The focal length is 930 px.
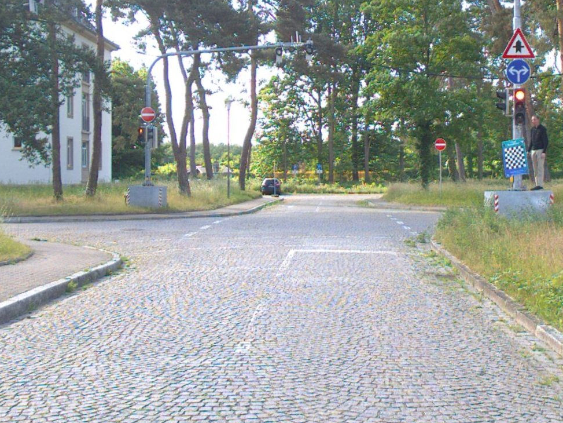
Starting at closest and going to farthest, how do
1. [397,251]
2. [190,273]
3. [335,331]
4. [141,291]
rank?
[335,331] < [141,291] < [190,273] < [397,251]

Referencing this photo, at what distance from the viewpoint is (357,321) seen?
10.0m

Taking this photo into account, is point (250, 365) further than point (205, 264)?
No

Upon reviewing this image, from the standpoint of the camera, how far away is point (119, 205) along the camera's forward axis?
44410 millimetres

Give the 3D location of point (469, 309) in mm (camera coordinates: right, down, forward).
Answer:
(2346, 1164, 11567)

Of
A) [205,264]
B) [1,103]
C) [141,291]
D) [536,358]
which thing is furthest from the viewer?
[1,103]

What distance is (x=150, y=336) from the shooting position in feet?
31.0

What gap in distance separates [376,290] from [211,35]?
99.5 feet

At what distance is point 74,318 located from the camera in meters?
11.1

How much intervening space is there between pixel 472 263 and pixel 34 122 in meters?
22.7

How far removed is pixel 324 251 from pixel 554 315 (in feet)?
31.8

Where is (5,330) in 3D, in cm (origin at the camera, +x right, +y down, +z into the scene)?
(-305, 125, 1071)

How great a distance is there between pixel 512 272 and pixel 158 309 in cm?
518

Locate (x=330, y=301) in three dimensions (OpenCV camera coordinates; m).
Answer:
(0.62, 1.08, 11.84)

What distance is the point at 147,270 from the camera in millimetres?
16957

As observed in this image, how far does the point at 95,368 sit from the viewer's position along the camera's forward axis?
793 centimetres

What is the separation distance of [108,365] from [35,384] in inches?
27.7

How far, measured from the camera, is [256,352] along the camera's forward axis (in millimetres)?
8360

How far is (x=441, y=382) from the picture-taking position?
7.26m

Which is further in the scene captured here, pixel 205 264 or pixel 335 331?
pixel 205 264

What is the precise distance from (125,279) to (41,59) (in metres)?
25.4

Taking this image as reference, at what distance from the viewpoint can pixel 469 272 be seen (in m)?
15.1
